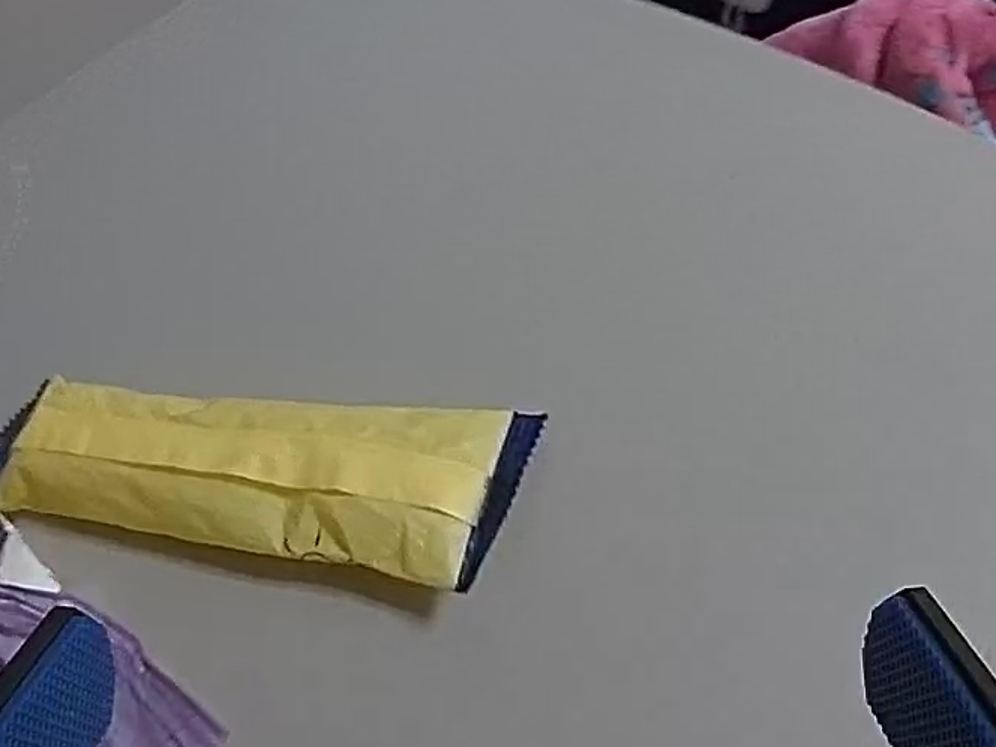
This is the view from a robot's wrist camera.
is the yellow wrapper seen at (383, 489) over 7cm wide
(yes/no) no
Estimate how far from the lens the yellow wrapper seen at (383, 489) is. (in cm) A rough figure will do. 19cm
